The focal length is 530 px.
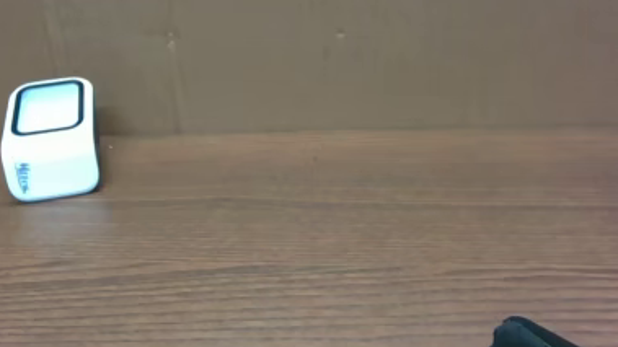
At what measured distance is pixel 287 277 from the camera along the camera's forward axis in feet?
1.32

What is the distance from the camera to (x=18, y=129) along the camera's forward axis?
492 millimetres

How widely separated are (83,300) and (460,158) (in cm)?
38.6

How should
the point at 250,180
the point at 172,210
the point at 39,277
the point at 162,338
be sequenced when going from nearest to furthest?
the point at 162,338 → the point at 39,277 → the point at 172,210 → the point at 250,180

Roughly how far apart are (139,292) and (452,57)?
1.347 feet

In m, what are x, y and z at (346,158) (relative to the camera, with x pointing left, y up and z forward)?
(-0.038, 0.016, 0.569)

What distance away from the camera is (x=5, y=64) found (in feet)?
2.00

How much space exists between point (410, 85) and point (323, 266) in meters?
0.28

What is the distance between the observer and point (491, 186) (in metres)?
0.52

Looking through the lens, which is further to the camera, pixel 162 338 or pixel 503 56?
pixel 503 56

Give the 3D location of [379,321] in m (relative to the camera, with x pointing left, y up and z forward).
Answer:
(-0.045, -0.097, 0.362)

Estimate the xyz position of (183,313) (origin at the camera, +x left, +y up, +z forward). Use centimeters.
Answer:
(8.8, -9.8, 36.7)

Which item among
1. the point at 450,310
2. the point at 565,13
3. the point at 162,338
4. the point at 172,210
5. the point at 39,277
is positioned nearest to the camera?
the point at 162,338

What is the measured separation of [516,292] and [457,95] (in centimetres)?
28.4

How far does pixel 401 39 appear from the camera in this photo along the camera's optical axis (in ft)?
1.92

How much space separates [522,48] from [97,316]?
19.55 inches

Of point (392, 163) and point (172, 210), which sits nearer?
point (172, 210)

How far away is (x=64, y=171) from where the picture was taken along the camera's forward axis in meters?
0.49

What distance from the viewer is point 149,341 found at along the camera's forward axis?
1.127 ft

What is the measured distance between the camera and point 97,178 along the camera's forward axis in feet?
1.67

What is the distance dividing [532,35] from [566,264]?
0.897 feet

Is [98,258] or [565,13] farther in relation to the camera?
[565,13]

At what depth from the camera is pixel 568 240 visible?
0.44 meters
